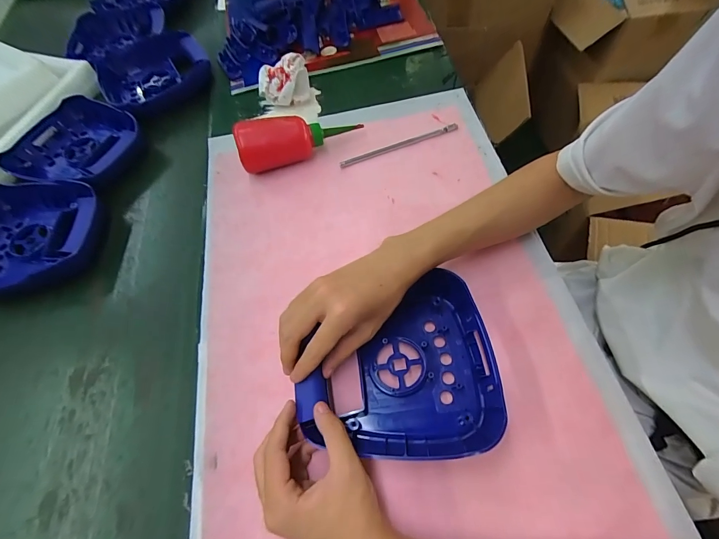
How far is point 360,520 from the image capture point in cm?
24.1

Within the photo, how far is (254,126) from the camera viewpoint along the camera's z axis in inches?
17.92

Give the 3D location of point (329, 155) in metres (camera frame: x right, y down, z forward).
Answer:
(-0.042, -0.163, 0.496)

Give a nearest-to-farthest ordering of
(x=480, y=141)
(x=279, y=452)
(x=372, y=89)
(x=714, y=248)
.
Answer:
(x=279, y=452) < (x=714, y=248) < (x=480, y=141) < (x=372, y=89)

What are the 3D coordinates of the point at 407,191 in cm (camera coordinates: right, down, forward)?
(6.4, -10.3, 46.1)

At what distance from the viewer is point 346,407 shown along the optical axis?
13.12 inches

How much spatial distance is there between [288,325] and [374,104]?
392mm

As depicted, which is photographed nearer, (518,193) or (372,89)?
(518,193)

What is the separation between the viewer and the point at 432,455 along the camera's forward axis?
11.16 inches

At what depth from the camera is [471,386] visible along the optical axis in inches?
12.95

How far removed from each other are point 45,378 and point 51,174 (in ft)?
1.074

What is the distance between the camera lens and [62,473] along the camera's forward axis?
34.0 centimetres

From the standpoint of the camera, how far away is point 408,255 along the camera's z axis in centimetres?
32.3

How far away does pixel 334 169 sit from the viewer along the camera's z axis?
479 millimetres

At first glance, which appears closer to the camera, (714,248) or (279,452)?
(279,452)

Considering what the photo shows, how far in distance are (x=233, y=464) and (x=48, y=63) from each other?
27.59 inches

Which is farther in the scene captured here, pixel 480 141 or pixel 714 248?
pixel 480 141

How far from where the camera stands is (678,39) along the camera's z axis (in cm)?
106.4

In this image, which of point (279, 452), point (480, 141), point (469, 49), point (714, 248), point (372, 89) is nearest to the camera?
point (279, 452)

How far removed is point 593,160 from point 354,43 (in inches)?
18.29

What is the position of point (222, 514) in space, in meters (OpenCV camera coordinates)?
(-0.119, 0.211, 0.301)

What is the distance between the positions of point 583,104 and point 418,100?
38.36 inches

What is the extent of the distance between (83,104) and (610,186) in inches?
29.69
